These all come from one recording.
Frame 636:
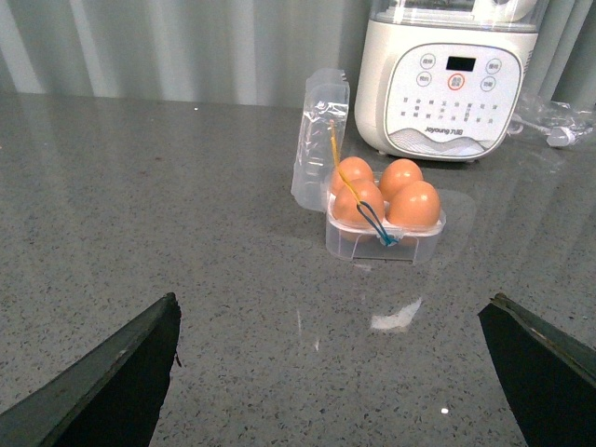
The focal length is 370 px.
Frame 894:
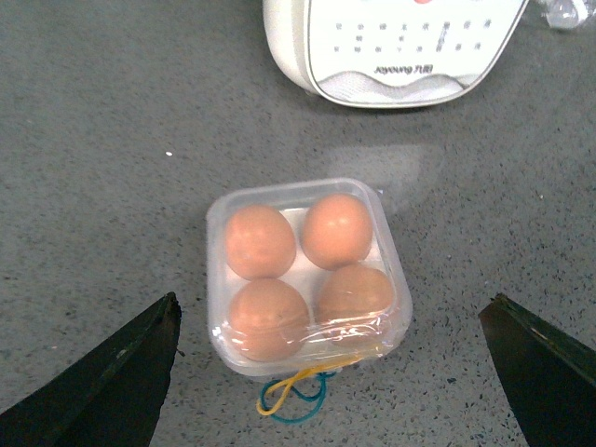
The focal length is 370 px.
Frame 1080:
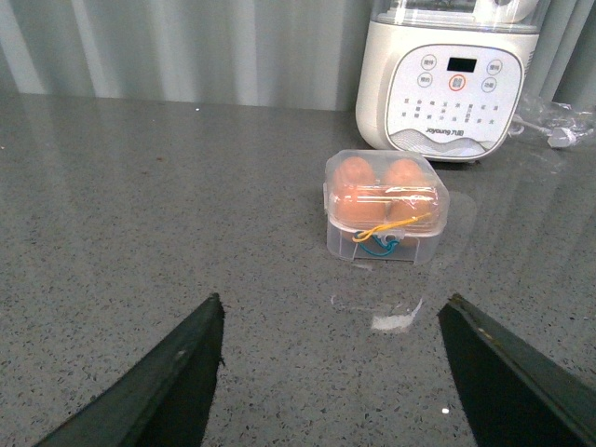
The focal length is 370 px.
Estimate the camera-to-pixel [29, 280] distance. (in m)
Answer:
It's about 0.279 meters away.
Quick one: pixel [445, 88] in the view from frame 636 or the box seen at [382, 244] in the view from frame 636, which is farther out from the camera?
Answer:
Probably pixel [445, 88] in the view from frame 636.
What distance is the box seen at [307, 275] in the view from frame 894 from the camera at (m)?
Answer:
0.194 meters, roughly.
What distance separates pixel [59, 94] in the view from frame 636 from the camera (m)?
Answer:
0.735 meters.
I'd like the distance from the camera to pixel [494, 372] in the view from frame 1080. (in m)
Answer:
Estimated at 0.078 meters.
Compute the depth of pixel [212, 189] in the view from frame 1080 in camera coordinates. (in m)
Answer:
I'd say 0.417 meters.
